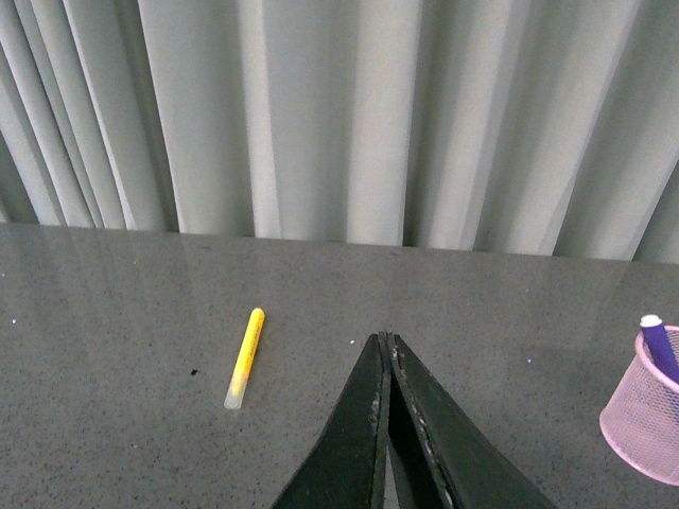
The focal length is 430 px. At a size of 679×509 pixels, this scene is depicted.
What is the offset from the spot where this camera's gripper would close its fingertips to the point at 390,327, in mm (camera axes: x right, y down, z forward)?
(52, 57, 399)

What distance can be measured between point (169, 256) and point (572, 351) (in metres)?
0.547

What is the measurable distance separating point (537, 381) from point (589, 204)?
349 millimetres

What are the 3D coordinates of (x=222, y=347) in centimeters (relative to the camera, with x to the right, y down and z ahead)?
(-12.7, 9.4, 45.9)

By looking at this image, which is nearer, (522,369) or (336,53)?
(522,369)

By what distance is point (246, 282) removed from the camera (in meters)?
0.570

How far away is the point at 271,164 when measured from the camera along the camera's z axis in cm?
60.4

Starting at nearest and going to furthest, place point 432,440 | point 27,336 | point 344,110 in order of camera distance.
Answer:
point 432,440, point 27,336, point 344,110

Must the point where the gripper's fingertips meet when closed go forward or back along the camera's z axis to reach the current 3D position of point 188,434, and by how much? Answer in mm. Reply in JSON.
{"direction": "forward", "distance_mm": 264}

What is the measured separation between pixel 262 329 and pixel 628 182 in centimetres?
54.8

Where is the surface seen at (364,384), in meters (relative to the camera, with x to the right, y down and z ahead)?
(0.005, 0.023, 0.078)

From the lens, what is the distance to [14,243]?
64.1 cm

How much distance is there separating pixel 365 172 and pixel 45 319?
1.463ft

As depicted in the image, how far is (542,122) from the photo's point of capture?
0.575m

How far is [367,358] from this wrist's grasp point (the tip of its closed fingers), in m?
0.016

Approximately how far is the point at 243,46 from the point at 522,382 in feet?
1.701

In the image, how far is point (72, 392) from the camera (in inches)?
15.74

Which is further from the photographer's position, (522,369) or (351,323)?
(351,323)

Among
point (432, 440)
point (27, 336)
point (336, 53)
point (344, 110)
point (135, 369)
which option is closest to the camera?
point (432, 440)

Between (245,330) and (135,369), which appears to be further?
(245,330)

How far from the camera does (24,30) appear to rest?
20.61 inches

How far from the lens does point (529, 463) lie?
35.3 centimetres

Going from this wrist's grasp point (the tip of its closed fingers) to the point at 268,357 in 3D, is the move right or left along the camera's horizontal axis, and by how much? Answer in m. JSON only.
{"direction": "left", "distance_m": 0.084}

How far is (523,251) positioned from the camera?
0.669 meters

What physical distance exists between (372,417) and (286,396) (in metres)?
0.356

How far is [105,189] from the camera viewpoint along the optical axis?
2.141 feet

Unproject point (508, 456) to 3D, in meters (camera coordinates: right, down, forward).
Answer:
(0.144, 0.167, 0.359)
